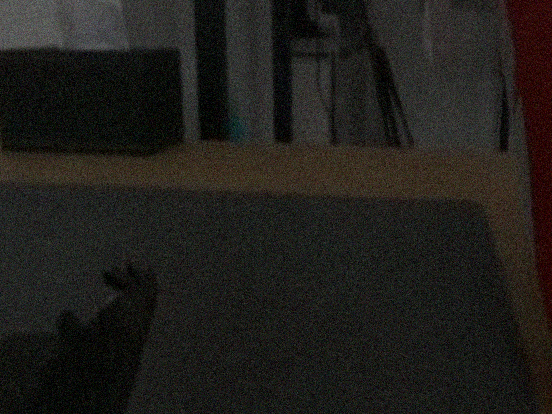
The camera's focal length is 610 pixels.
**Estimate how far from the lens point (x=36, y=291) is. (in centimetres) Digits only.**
45.2

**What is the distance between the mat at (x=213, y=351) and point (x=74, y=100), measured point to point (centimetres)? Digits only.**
52.6

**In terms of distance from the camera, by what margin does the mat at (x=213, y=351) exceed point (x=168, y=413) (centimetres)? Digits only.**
5.4

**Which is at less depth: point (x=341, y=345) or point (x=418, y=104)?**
point (x=341, y=345)

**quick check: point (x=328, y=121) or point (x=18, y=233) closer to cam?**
point (x=18, y=233)

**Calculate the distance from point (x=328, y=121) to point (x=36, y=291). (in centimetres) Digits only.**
168.1

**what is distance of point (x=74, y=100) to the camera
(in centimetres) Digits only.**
81.9

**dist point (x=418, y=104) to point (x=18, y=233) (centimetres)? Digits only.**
265.9

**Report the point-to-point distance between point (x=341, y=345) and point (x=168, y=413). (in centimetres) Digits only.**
10.7

